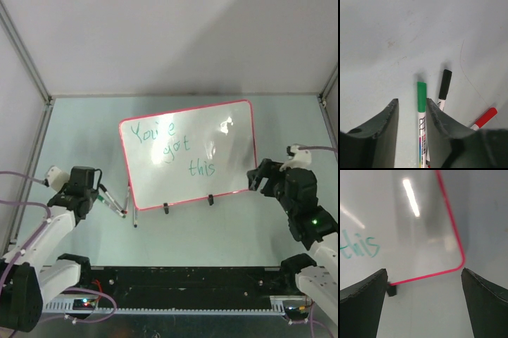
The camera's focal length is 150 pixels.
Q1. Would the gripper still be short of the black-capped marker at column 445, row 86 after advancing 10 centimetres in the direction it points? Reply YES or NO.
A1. NO

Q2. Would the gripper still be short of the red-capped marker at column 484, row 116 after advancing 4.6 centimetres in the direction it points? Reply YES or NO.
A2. NO

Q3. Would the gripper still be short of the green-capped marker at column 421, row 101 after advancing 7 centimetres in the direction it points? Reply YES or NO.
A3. NO

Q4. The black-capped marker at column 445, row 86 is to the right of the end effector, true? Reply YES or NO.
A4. YES

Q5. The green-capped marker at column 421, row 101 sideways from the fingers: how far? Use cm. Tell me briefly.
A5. About 1.3 centimetres to the right.

